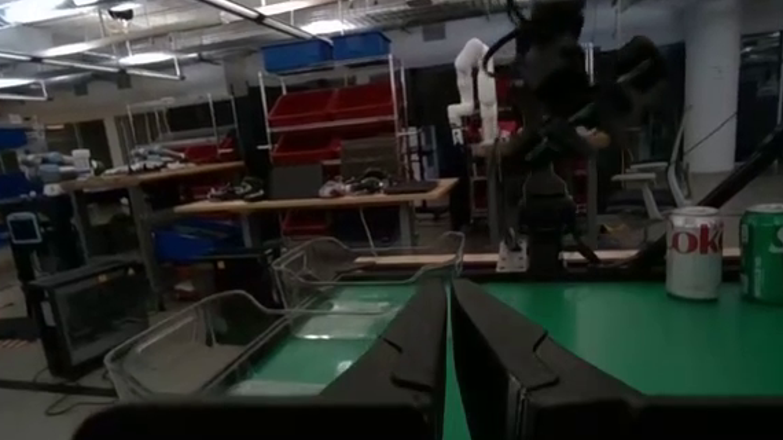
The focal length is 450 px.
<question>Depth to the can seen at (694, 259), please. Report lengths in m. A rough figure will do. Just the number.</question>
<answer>0.59</answer>
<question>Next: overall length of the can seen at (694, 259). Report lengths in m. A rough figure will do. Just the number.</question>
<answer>0.13</answer>
